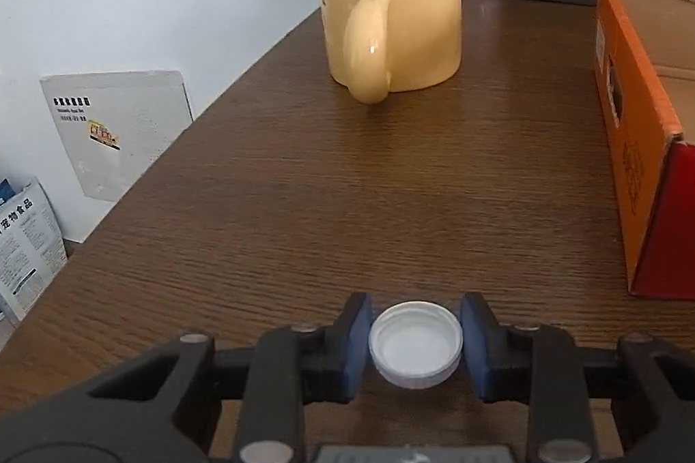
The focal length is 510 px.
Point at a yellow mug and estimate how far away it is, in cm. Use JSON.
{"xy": [392, 9], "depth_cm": 29.2}
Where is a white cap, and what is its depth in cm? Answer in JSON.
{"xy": [414, 339], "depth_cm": 13.6}
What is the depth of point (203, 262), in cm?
21.2
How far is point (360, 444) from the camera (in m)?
0.142
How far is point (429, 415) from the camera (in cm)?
15.0
